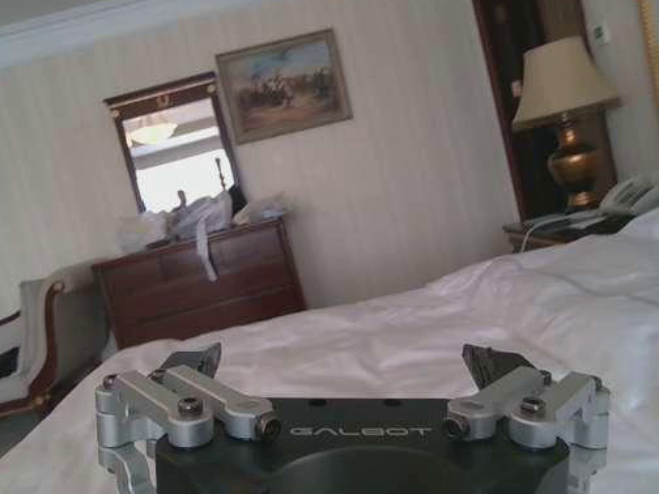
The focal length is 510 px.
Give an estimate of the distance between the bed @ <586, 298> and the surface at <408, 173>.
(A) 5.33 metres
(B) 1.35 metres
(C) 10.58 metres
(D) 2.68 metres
(D) 2.68 metres
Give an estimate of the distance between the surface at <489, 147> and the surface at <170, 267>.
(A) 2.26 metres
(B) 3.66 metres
(A) 2.26 metres
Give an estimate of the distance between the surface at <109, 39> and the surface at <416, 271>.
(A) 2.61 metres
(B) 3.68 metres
(A) 2.61 metres
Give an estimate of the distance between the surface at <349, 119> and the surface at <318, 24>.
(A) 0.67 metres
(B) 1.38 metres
(A) 0.67 metres
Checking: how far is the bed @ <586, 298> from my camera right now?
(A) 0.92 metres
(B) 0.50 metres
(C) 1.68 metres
(A) 0.92 metres
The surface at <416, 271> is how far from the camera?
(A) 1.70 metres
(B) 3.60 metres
(B) 3.60 metres
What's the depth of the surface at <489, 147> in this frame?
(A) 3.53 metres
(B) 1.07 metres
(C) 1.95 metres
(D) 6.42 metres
(A) 3.53 metres
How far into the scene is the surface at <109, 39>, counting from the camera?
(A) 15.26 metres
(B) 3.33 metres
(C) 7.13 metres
(B) 3.33 metres
